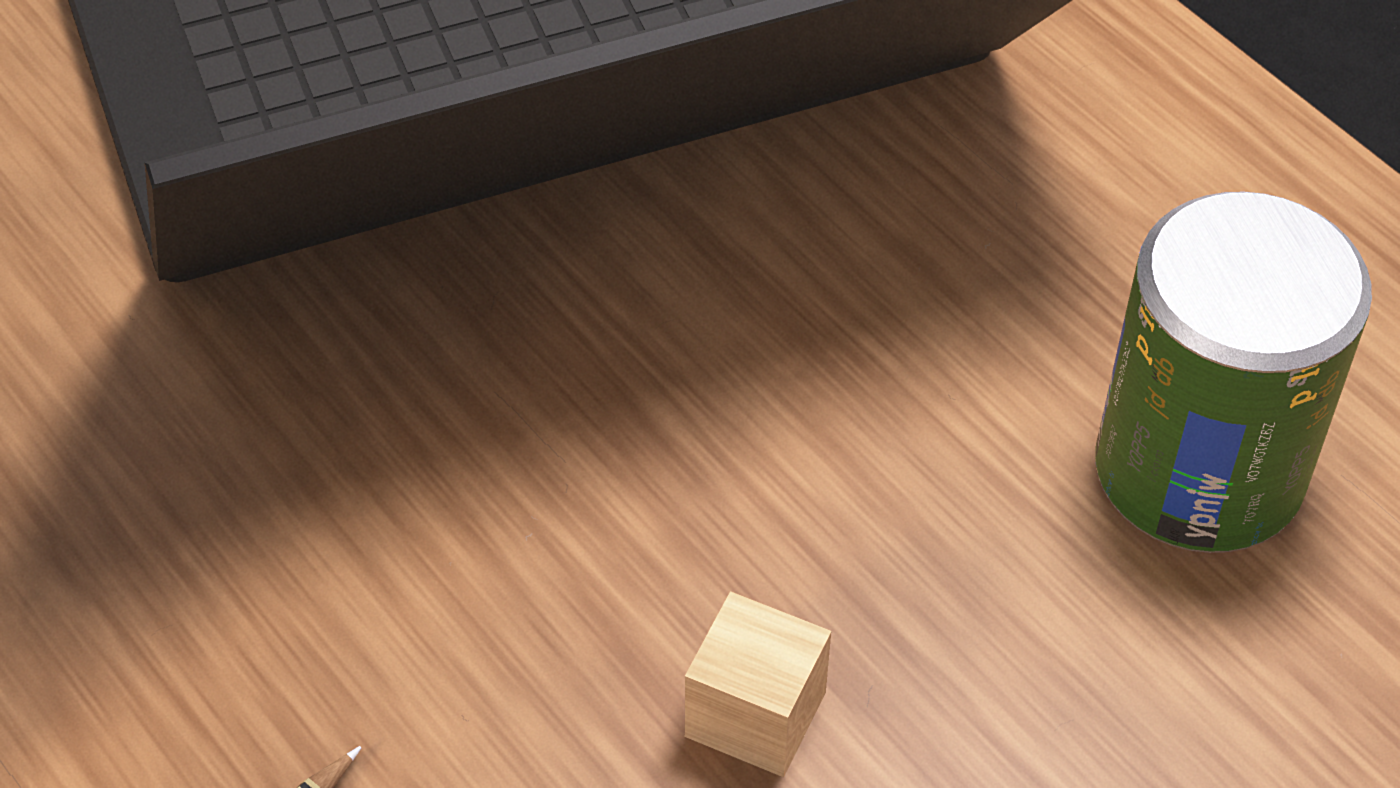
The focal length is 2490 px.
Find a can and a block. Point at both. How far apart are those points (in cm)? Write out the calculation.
Can: at (1229, 369), depth ~ 77.1 cm
Block: at (756, 683), depth ~ 77.8 cm
Gap in the image plane ~ 17.6 cm
Depth gap = 77.8 - 77.1 = 0.7 cm
Distance = sqrt(gap in the image plane**2 + depth gap**2) = sqrt(17.6**2 + 0.7**2) = 17.6 cm
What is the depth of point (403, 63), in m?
0.97
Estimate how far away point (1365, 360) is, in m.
0.91
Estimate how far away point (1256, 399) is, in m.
0.78
